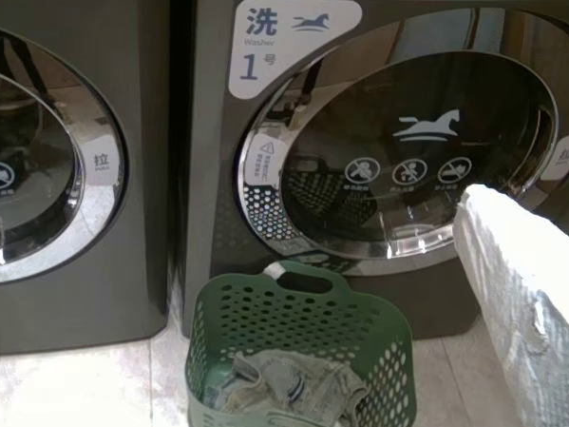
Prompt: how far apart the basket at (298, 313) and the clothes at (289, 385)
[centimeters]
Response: 15.5 centimeters.

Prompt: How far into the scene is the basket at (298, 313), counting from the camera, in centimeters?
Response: 121.2 centimeters.

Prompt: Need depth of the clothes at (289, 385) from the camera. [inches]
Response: 49.0 inches.

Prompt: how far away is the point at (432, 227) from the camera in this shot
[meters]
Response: 1.144 meters.

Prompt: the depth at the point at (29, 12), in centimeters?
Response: 70.1 centimeters.

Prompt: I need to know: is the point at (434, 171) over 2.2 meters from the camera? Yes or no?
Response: No.

